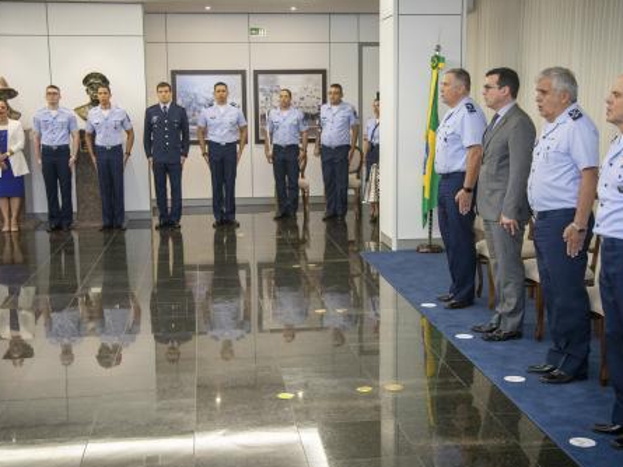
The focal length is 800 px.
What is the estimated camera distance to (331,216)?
11.4 metres

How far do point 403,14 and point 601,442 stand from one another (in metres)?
5.92

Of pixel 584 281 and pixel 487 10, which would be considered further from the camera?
pixel 487 10

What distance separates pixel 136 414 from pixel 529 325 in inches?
121

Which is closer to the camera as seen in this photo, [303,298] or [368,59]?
[303,298]

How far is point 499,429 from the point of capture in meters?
4.10

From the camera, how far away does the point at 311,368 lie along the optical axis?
512cm

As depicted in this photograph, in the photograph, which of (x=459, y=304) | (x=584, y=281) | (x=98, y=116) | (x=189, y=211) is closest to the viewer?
(x=584, y=281)

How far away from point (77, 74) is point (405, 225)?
5644 millimetres

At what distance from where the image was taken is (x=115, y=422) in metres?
4.26

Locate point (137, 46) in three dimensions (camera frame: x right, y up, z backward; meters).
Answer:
(-2.54, 2.73, -11.76)

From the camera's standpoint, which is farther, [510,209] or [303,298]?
[303,298]

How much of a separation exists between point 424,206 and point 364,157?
11.9ft

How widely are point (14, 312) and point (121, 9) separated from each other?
6411 millimetres

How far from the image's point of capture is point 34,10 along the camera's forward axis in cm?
1156

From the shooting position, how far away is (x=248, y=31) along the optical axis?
1318cm

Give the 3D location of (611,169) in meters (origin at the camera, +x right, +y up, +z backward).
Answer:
(1.42, 0.30, -3.80)

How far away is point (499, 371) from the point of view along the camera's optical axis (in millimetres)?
4982

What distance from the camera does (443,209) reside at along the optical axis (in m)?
6.40

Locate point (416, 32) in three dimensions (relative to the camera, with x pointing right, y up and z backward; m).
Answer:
(1.15, 2.20, -8.76)

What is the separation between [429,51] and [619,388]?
5.60 m

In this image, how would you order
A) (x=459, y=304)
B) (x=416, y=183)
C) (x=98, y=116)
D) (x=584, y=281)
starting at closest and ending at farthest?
(x=584, y=281) < (x=459, y=304) < (x=416, y=183) < (x=98, y=116)

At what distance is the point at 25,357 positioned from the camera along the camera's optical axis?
5.43m
